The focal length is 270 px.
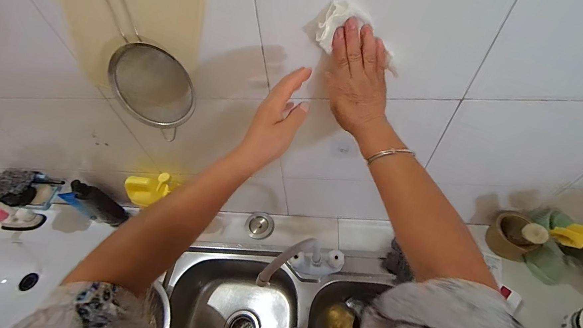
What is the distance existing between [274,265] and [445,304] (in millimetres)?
329

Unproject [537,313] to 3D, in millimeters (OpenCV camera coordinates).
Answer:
(619, 377, 671)

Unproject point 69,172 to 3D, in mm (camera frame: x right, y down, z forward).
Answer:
(-668, 26, 802)

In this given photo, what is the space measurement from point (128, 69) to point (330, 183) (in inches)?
24.54

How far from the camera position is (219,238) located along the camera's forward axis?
0.805m

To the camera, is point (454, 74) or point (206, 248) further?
point (206, 248)

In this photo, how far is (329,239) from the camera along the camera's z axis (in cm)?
77.9

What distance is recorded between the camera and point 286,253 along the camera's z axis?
0.514 metres

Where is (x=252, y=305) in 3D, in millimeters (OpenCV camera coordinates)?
(-121, 442, 831)

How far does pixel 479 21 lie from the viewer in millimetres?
364

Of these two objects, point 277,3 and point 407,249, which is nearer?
point 407,249

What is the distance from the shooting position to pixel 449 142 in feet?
2.477

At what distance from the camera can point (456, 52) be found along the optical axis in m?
0.399

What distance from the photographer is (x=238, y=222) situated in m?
0.825

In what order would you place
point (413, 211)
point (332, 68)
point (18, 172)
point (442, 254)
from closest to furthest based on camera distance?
point (442, 254), point (413, 211), point (332, 68), point (18, 172)

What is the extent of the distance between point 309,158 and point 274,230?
0.821 ft

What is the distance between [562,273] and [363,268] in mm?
475

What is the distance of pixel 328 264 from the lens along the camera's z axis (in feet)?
2.309

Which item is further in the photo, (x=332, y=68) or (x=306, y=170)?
(x=306, y=170)

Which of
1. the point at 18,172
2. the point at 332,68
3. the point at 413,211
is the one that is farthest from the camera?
the point at 18,172

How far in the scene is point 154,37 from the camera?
41.0 cm

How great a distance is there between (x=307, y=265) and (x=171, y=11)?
24.62 inches

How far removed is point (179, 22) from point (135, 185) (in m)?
0.434
